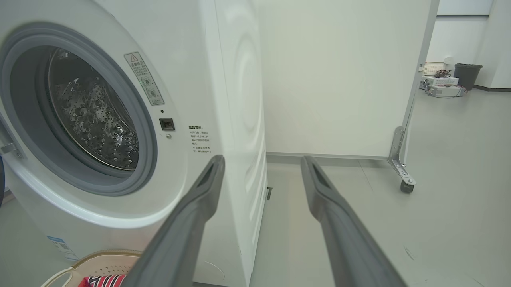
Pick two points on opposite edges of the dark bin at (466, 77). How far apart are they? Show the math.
True span: about 26.5 cm
Endpoints: (465, 88), (468, 64)
Apparent span = sqrt((468 - 465)^2 + (88 - 64)^2) = 24 px
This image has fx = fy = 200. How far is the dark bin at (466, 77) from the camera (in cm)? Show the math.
Depth = focal length * true span / apparent span = 200 * 26.5 / 24 = 220.8 cm
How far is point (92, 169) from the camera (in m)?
0.45
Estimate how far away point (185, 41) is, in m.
0.24
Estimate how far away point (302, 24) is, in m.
0.71
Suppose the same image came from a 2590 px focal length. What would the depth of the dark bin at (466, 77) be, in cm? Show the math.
Depth = focal length * true span / apparent span = 2590 * 26.5 / 24 = 2859.8 cm
